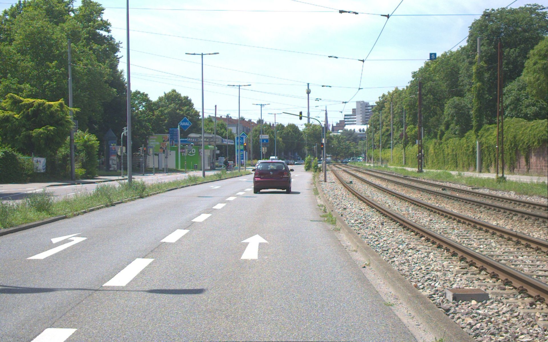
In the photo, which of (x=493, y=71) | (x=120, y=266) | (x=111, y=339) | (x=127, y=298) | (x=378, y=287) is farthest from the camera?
(x=493, y=71)

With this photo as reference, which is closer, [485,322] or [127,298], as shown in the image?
[485,322]

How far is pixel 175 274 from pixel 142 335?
4386mm

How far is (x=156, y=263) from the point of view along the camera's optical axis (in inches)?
538

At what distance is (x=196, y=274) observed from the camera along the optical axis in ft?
41.4

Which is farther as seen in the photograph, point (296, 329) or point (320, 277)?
point (320, 277)

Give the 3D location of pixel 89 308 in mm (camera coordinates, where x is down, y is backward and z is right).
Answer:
(1374, -9593, -1790)

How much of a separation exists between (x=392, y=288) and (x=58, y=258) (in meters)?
5.49

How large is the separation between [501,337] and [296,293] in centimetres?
341

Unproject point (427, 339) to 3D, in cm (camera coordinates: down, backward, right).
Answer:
(141, -807, 128)

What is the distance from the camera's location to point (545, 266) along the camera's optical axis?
43.7 feet

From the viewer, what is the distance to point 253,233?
65.2 ft

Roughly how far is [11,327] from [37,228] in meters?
12.6

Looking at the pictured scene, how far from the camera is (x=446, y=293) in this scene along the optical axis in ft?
32.5

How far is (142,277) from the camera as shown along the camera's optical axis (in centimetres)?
1208

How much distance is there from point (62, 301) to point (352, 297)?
3.03 meters

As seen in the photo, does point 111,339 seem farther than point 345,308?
No

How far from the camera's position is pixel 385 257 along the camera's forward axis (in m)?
13.9

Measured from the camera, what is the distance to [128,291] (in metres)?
10.7

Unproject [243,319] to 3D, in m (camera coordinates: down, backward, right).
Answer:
(1.38, -8.94, -0.26)

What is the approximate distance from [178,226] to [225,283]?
1050 cm

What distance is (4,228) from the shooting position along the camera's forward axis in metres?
19.0

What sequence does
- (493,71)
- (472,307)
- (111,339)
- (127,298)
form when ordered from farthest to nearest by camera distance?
(493,71)
(127,298)
(472,307)
(111,339)
